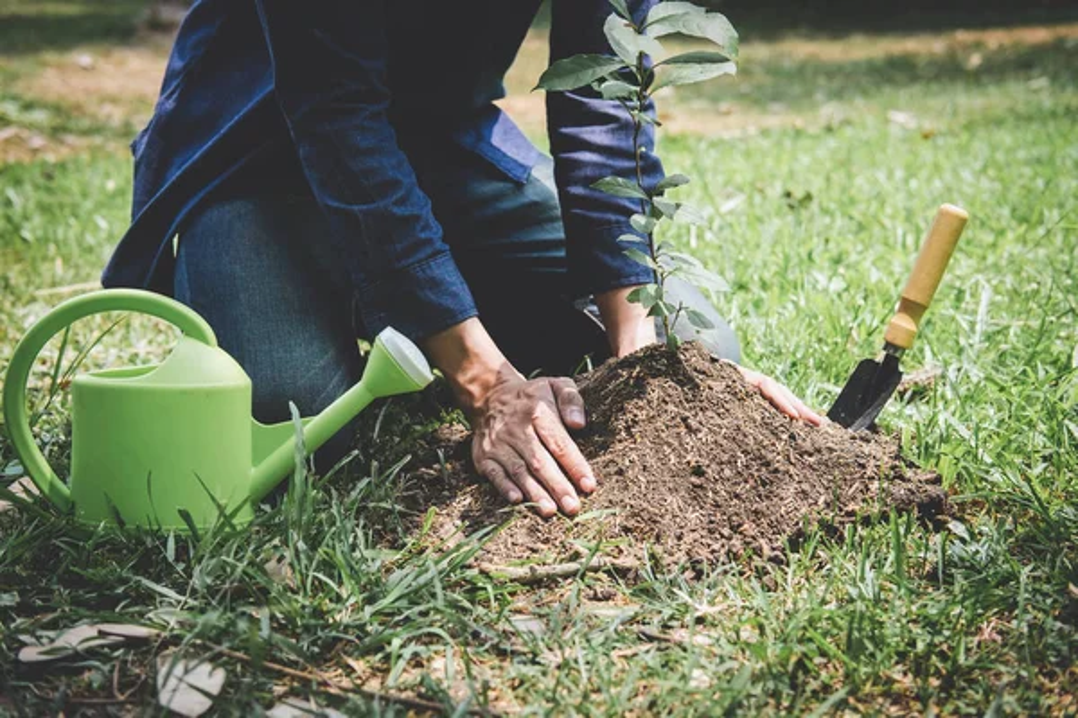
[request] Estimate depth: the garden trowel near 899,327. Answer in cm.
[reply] ~152 cm.
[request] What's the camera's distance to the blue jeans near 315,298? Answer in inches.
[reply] ~64 in.
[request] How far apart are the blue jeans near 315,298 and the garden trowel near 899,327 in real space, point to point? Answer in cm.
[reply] ~57 cm.
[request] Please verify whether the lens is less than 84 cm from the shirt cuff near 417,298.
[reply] No.
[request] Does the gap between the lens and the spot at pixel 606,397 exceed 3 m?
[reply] No.
